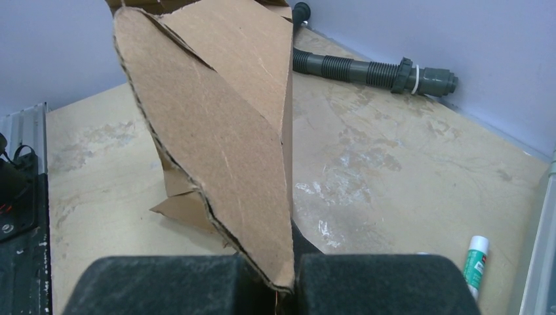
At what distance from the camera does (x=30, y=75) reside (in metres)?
0.635

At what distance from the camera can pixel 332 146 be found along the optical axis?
1.646 feet

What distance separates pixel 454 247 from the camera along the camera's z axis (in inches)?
14.31

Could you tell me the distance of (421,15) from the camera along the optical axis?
54.4 cm

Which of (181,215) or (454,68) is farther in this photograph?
(454,68)

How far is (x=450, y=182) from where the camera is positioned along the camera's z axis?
42.7 centimetres

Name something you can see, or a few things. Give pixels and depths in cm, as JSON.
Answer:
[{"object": "pinched cardboard", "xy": [223, 131], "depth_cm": 7.6}]

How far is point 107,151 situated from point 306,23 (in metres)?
0.644

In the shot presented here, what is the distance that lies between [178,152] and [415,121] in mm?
538

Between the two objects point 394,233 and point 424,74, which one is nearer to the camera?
point 394,233

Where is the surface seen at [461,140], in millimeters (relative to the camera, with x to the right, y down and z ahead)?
(304, -35, 480)

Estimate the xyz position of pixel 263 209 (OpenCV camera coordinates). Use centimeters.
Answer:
(-0.5, 1.3, 7.6)

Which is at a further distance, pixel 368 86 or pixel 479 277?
pixel 368 86

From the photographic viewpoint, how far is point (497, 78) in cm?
47.5

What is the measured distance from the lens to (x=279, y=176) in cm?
9.0

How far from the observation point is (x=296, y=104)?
590mm

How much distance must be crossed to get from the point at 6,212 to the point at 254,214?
0.603 m

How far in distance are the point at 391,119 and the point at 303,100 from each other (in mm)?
180
